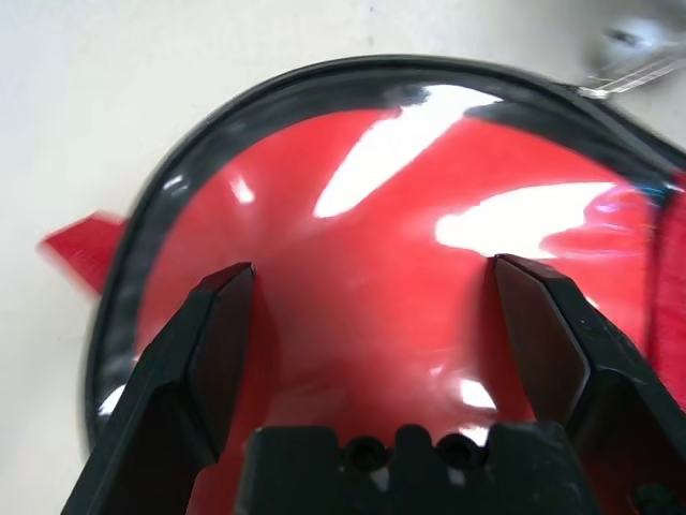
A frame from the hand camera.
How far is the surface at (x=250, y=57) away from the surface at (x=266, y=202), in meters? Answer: 0.063
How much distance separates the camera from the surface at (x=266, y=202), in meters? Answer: 0.128
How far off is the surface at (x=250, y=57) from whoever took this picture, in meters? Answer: 0.154
